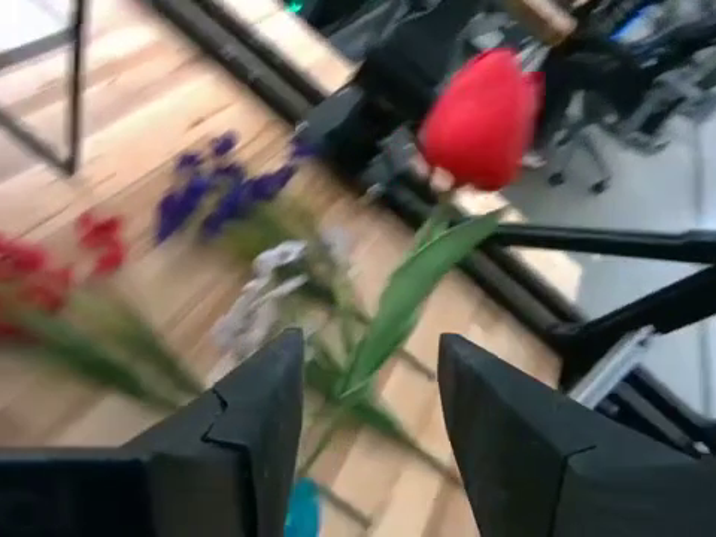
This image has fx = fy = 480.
(1) How much distance separates the camera from the surface at (309, 308)? Reply in plain English.
Solution: From where the picture was taken, the surface at (309, 308) is about 45.1 centimetres away.
(2) Let me know the depth of the surface at (646, 42). Reply in plain English.
Solution: The distance from the camera to the surface at (646, 42) comes out to 144.5 centimetres.
(3) Estimate the true distance between the surface at (352, 442) and the surface at (158, 227). Reply in plain English.
Solution: Measured point to point, the surface at (352, 442) and the surface at (158, 227) are 25.1 centimetres apart.
(4) distance camera the surface at (351, 276)
Reply in plain English.
Solution: The surface at (351, 276) sits 49.9 centimetres from the camera.
(5) Tell me the distance between the camera and the surface at (316, 460). Reply in plain English.
Solution: As far as I can tell, the surface at (316, 460) is 38.9 centimetres from the camera.
(6) How far away does the surface at (352, 442) sit from the point where this was shot? Reply in plain English.
Solution: The surface at (352, 442) appears at a camera distance of 41.2 centimetres.
